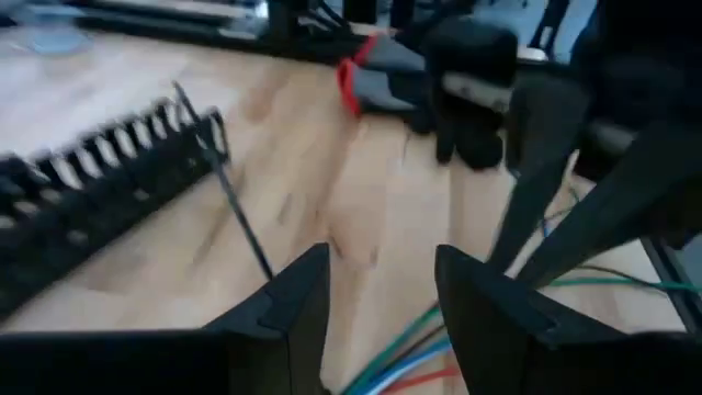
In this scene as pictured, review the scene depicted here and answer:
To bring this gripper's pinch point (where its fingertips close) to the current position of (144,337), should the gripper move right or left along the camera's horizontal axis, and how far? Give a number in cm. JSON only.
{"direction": "left", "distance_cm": 3.1}

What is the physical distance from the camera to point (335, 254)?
0.769 feet

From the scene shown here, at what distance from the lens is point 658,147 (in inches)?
4.78

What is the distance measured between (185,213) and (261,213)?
53 mm

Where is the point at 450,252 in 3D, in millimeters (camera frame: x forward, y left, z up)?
(97, -26, -14)

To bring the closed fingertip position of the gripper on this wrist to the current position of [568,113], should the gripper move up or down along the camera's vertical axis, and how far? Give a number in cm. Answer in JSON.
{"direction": "up", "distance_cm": 5.4}

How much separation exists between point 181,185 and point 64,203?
7.6cm

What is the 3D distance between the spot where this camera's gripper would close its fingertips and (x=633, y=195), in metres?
0.090

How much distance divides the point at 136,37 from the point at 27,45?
0.119m

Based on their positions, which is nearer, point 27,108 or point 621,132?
point 621,132

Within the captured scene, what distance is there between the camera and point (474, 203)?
0.922 ft

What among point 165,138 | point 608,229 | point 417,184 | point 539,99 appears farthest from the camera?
point 417,184

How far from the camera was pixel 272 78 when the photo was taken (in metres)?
0.420

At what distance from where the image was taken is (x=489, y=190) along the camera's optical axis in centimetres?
29.4

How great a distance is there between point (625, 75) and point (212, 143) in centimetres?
25.3

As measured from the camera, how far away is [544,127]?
0.473 ft

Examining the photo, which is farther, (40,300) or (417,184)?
(417,184)

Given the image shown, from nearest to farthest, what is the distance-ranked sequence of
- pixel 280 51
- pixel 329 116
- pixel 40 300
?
pixel 40 300
pixel 329 116
pixel 280 51

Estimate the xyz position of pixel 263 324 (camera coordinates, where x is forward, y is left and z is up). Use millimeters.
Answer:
(60, 15, -21)

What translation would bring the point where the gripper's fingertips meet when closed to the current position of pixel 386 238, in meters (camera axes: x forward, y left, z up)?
(0.138, -0.013, -0.007)

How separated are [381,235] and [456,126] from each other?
8.9 centimetres

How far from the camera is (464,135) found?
327 millimetres

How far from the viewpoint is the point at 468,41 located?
168 millimetres

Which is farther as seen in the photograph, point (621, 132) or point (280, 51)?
point (280, 51)

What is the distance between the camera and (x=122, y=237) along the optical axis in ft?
0.759

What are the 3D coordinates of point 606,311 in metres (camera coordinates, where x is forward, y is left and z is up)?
(0.215, -0.154, -0.067)

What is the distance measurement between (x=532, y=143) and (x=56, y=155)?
27.0cm
